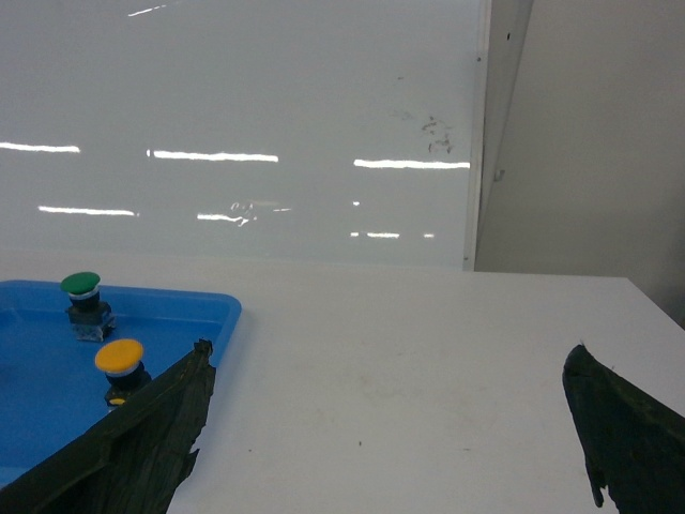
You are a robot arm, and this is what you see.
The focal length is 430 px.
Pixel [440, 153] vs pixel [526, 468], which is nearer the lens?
pixel [526, 468]
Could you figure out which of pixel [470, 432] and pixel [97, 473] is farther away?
pixel [470, 432]
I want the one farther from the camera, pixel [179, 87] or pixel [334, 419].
pixel [179, 87]
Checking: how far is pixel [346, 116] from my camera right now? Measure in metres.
approx. 0.663m
